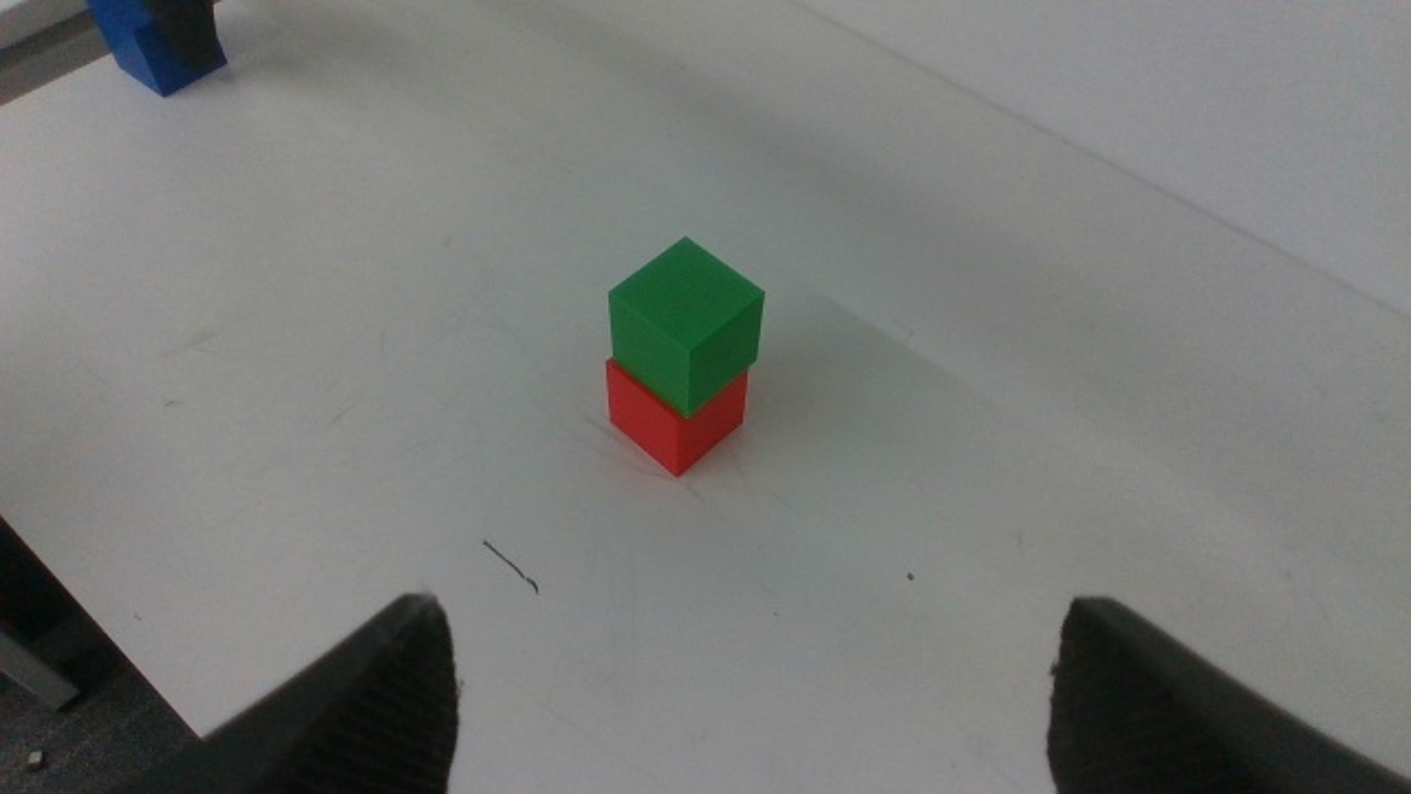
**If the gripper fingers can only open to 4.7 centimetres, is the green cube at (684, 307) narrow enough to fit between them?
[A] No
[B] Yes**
[A]

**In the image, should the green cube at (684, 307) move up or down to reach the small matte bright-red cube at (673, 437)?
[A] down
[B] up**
[A]

